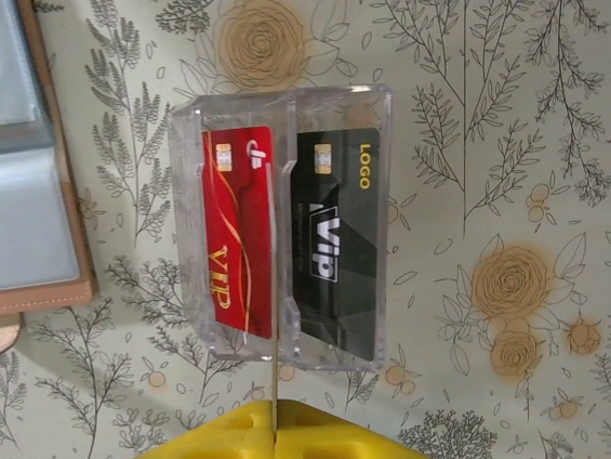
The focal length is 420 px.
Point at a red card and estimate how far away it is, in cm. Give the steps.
Position in the image: (237, 170)
Edges: (236, 328), (238, 129)
Span in the image = √((238 − 236)² + (328 − 129)²) = 199 px
Real span ≈ 8.5 cm
Depth = focal length × real span ÷ span in the image = 420 × 8.5 ÷ 199 = 17.9 cm
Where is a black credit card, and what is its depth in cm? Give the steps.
Position in the image: (335, 175)
Edges: (335, 131), (335, 345)
Span in the image = 345 − 131 = 214 px
Real span ≈ 8.2 cm
Depth = focal length × real span ÷ span in the image = 420 × 8.2 ÷ 214 = 16.1 cm
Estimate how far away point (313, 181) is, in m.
0.161
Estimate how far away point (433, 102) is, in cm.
19.8
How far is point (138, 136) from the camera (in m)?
0.196
